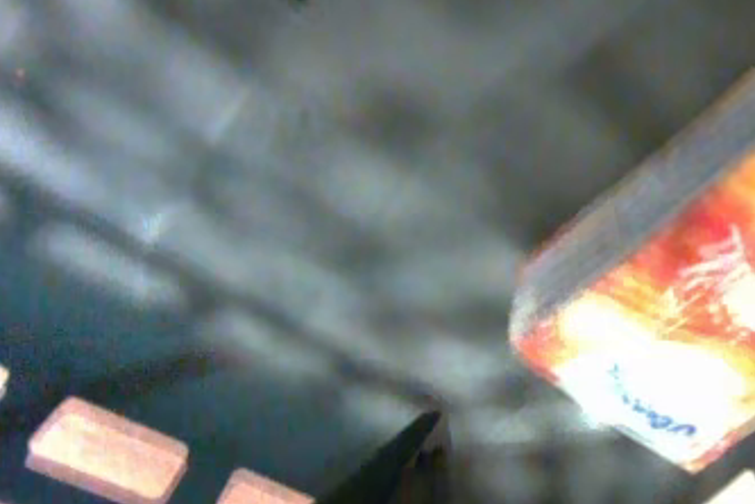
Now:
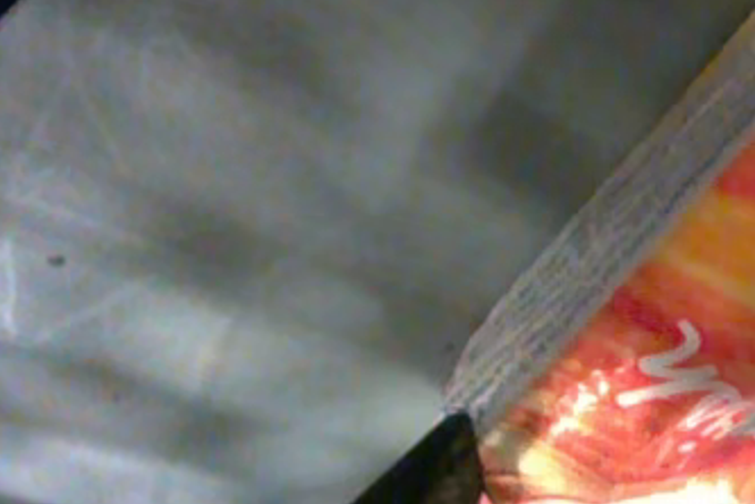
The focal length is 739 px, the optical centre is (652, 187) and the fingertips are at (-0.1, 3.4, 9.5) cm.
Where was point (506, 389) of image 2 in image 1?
[594, 264]
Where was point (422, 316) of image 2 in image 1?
[525, 201]
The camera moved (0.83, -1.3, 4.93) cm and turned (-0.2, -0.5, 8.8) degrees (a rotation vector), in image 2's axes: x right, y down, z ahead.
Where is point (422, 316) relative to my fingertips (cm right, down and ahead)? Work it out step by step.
Same point in image 1: (525, 201)
Lens distortion: small
With the camera's turn undone = (525, 201) rotated by (0.2, 0.5, -8.8) degrees = (535, 217)
Parallax in x = 535 − 422 = 113 px
Pixels from centre = 535 − 652 = -117 px
Depth = (focal length × move right − pixels from centre × move ahead) ÷ parallax = (739 × 0.83 − (-117) × 4.93) ÷ 113 = (613.37 − (-576.81)) ÷ 113 = 1190.18 ÷ 113 = 10.5 cm
Right of the camera = (x − centre x) × depth ÷ focal length = (422 − 652) × 10.5 ÷ 739 = -3.3 cm
Down from the camera = (y − centre y) × depth ÷ focal length = (316 − 187) × 10.5 ÷ 739 = 1.8 cm
From the fingertips = (right, down, depth) − fingertips = (-3.3, 1.8, 10.5) − (-0.1, 3.4, 9.5) = (-3.2, -1.6, 1.0) cm
Is that point where the fingertips would close? no
